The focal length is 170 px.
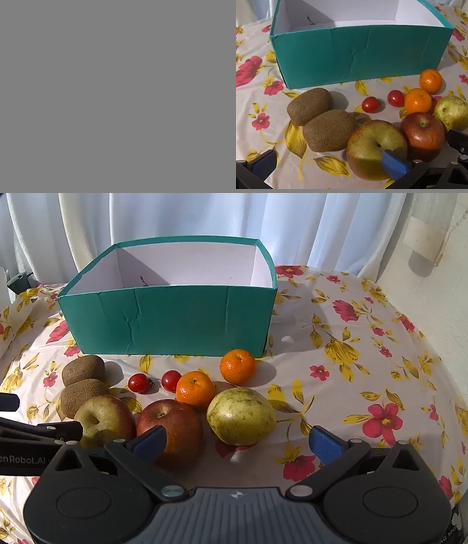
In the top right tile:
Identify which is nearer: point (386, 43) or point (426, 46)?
point (386, 43)

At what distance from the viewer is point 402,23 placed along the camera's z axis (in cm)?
40.3

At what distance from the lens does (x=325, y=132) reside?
19.7cm

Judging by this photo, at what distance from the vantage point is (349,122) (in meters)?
0.208

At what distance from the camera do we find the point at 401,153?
0.567 feet

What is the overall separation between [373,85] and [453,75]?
0.194 meters

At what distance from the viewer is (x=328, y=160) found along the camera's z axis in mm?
213

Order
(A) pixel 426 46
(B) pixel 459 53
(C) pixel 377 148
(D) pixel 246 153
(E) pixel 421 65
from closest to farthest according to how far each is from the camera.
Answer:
1. (C) pixel 377 148
2. (D) pixel 246 153
3. (A) pixel 426 46
4. (E) pixel 421 65
5. (B) pixel 459 53

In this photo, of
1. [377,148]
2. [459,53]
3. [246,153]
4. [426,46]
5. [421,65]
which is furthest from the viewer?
[459,53]

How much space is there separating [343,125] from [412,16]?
304 mm

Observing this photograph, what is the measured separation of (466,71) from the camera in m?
0.346

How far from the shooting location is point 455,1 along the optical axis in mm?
551

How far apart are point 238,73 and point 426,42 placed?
35.3 centimetres

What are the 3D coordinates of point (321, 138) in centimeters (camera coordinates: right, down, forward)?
(-3.6, 5.2, 19.4)

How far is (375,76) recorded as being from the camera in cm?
29.3

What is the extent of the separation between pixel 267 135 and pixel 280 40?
0.137m

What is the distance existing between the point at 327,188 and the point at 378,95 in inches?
6.43

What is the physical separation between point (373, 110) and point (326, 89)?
85mm

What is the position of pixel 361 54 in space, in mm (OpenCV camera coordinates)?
(15, -58, 244)

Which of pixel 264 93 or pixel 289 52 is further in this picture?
pixel 264 93

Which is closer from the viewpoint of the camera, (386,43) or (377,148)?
(377,148)

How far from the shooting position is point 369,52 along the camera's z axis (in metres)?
0.243

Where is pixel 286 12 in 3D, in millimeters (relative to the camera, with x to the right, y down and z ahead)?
(-145, -194, 349)
